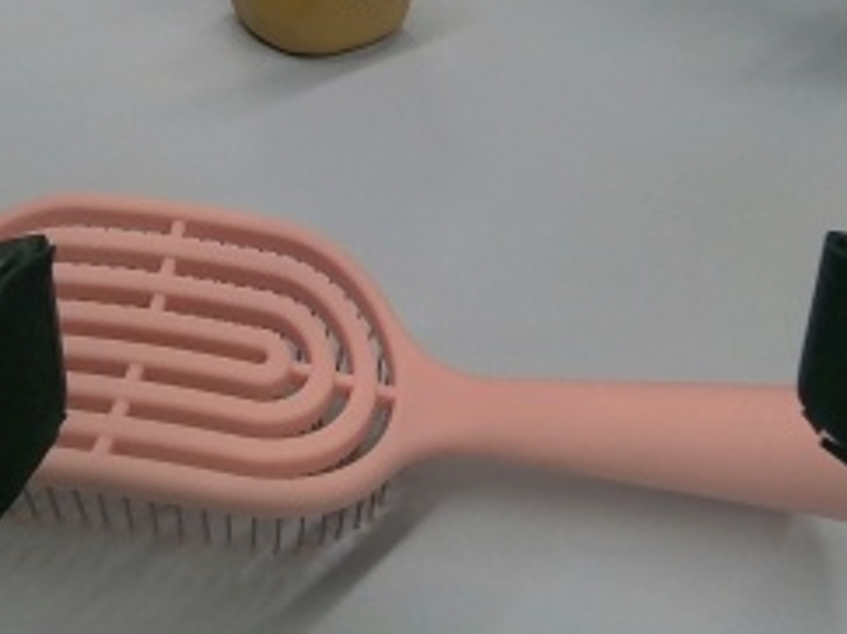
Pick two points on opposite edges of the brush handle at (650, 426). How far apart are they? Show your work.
Real span ≈ 2.3 cm
Endpoints: (641, 486), (658, 383)
Span in pixels = √((658 − 641)² + (486 − 383)²) = 104 px
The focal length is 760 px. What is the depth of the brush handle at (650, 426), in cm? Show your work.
Depth = focal length × real span ÷ span in pixels = 760 × 2.3 ÷ 104 = 16.8 cm
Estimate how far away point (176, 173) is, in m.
0.261
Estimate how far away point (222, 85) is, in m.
0.309
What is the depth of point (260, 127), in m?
0.289
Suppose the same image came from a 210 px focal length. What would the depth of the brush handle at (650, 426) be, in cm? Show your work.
Depth = focal length × real span ÷ span in pixels = 210 × 2.3 ÷ 104 = 4.6 cm
